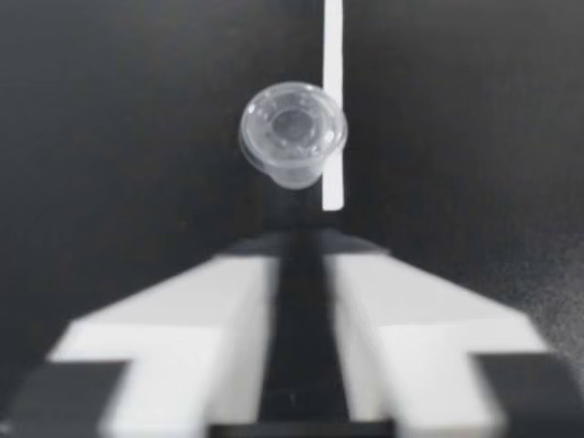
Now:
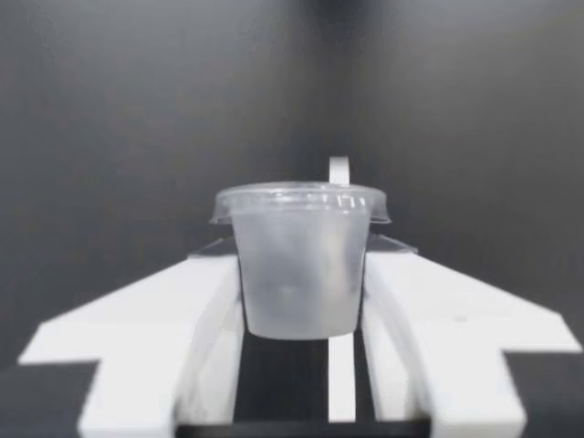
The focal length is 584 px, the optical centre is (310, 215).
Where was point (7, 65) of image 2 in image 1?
out of view
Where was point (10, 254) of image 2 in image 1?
[78, 30]
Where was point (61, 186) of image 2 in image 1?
out of view
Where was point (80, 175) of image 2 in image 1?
out of view
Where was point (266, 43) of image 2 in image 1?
out of view
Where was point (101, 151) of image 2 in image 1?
out of view
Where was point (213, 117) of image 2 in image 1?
out of view
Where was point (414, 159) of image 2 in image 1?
out of view
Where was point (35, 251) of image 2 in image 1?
[97, 28]
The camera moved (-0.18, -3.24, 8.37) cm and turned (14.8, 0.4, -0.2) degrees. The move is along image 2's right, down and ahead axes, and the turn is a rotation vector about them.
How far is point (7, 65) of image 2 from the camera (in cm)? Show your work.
Same point in image 1: out of view, so can't triangulate
Depth by eye ≈ 25.5 cm
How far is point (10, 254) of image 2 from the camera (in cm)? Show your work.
Same point in image 1: (78, 30)
Lens distortion: small
With the camera's turn undone = (78, 30) rotated by (-14.8, -0.4, 0.2) degrees = (84, 186)
Parallax in x = 84 − 10 = 74 px
Pixels from centre = 84 − 310 = -226 px
Depth = (focal length × move right − pixels from centre × move ahead) ÷ parallax = (584 × (-0.18) − (-226) × 8.37) ÷ 74 = (-105.12 − (-1891.62)) ÷ 74 = 1786.5 ÷ 74 = 24.1 cm
